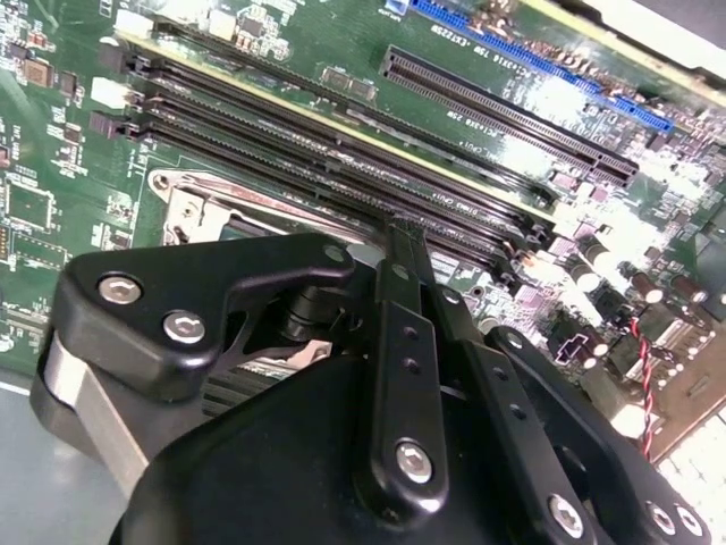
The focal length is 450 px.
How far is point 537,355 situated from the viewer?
4.66 inches

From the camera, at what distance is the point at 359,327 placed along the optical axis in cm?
10.7

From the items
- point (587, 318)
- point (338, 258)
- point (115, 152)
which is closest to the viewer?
point (338, 258)

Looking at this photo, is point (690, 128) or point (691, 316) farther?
point (691, 316)

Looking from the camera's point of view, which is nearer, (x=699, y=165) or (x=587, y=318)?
(x=699, y=165)

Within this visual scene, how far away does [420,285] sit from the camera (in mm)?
130

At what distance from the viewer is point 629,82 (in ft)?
0.32

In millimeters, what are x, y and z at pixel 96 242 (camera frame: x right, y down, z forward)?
(-103, -10, 173)

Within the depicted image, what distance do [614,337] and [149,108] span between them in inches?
7.73

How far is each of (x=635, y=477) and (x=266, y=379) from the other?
0.505 ft

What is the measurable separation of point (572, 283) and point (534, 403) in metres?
0.09

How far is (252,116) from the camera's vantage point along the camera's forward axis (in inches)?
5.72

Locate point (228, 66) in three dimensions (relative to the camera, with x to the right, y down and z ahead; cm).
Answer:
(-4.1, -6.3, 13.9)

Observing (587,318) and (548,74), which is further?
(587,318)

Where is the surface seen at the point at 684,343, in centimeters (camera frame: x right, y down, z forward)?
(12.4, 2.9, 17.1)

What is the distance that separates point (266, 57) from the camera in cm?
14.0

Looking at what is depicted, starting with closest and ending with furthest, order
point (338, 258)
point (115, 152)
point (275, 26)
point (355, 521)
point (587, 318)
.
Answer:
point (355, 521)
point (338, 258)
point (275, 26)
point (115, 152)
point (587, 318)

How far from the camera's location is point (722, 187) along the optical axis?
0.16 meters

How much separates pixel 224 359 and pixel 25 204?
0.13 meters

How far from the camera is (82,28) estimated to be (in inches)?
5.42

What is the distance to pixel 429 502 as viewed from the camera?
6.0 cm

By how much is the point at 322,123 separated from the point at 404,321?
0.08 metres
